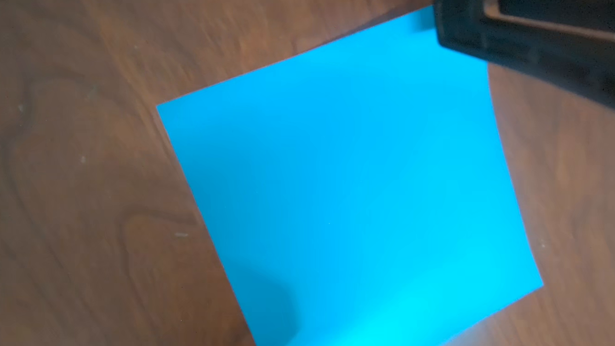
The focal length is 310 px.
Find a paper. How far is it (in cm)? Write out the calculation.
Location: (341, 159)
Edges: (223, 265), (503, 155)
Size in pixels = sqrt((503 - 223)^2 + (265 - 155)^2) = 301 px
Physical size: about 11.6 cm
Depth = focal length * physical size / size in pixels = 310 * 11.6 / 301 = 11.9 cm
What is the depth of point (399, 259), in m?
0.118
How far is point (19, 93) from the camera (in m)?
0.087
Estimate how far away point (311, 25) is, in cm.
10.6
